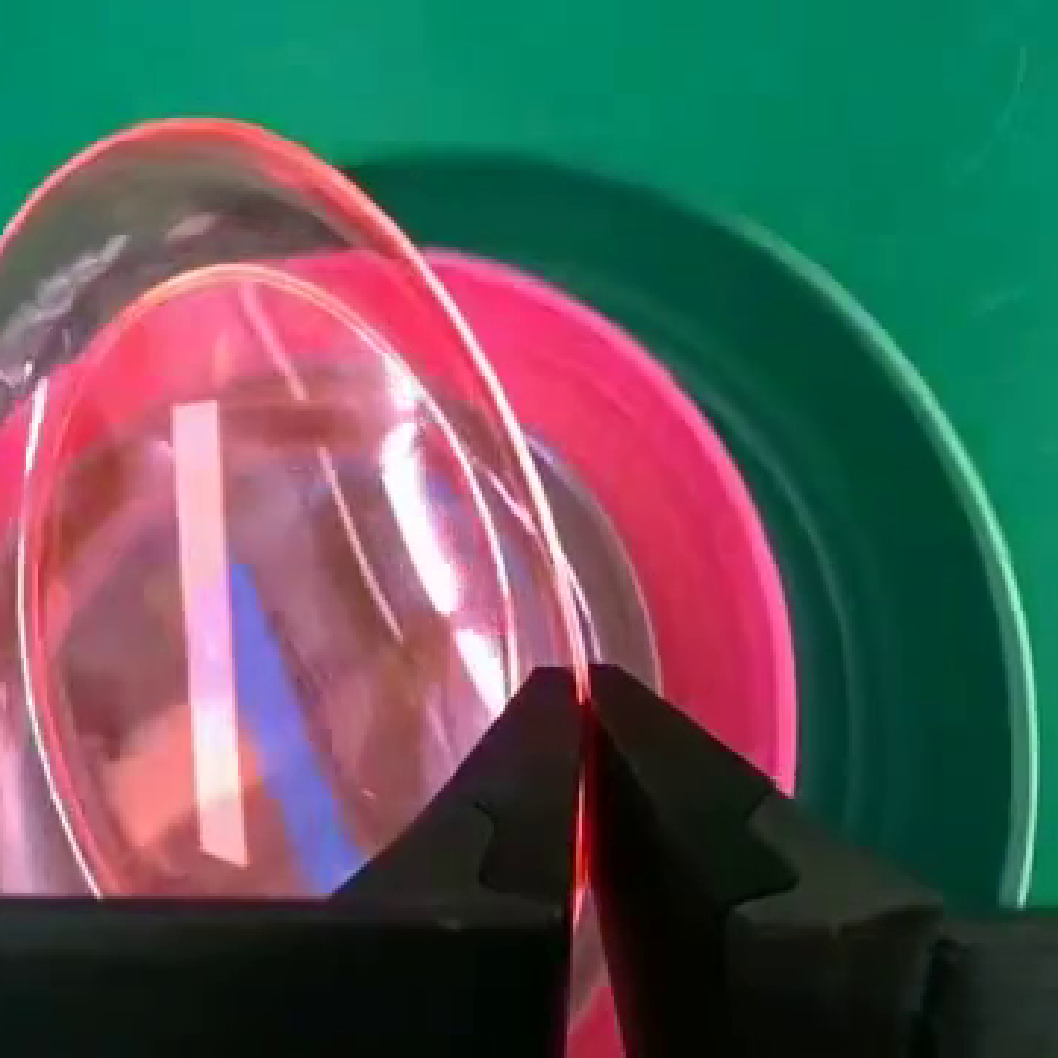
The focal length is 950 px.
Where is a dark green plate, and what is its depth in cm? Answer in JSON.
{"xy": [809, 392], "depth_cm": 18.4}
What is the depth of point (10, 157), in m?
0.34
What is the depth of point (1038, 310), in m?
0.21
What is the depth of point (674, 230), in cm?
20.0
